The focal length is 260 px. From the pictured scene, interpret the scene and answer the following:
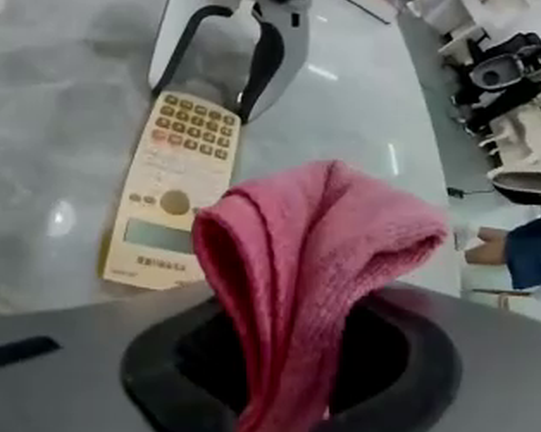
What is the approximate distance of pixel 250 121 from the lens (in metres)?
0.222

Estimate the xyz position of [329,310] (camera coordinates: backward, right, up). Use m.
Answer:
(-0.071, 0.016, -0.026)

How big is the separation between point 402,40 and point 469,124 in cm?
267.0

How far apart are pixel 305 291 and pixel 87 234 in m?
0.167

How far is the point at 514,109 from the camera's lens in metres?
1.860

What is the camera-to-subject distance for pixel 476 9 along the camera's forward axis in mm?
1920

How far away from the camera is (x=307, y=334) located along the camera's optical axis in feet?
0.240

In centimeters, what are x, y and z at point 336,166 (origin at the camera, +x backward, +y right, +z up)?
(-11.8, 3.1, 2.3)

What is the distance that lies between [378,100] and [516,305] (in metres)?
2.085

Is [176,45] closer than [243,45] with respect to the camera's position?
Yes

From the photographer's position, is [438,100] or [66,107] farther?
[438,100]

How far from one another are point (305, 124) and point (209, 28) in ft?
0.501

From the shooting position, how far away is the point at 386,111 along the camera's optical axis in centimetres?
34.6

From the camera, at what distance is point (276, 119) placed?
253 millimetres

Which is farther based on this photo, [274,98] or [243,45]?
[243,45]

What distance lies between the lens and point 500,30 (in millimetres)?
1790

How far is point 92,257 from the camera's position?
0.559 ft

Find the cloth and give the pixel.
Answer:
(319,229)
